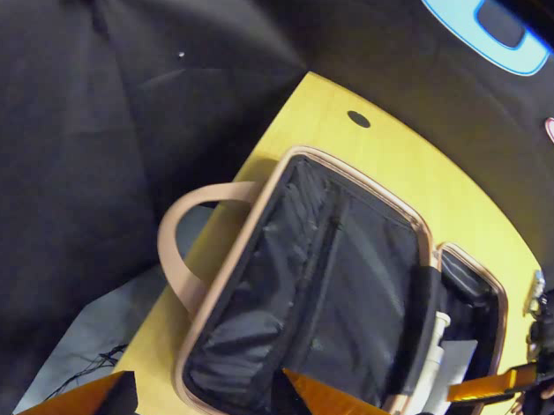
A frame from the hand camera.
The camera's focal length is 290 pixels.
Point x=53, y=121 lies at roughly 31.6 centimetres from the camera.
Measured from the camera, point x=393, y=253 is 31.2 centimetres away.
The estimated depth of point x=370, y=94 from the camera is 61.1 centimetres.
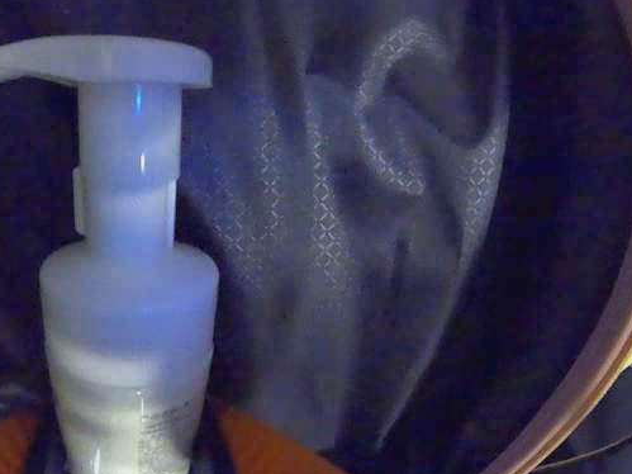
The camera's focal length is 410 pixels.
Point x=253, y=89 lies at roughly 11.0 centimetres from the camera.
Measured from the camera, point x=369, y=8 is 11.0 centimetres away.
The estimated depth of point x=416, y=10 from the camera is 11.5 centimetres.
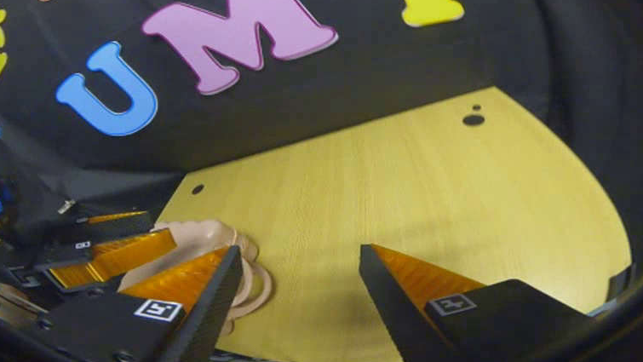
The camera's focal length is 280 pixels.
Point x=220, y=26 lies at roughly 47.2 centimetres from the camera.
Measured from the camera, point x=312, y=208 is 59.5 centimetres away.
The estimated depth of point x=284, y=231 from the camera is 57.3 centimetres.
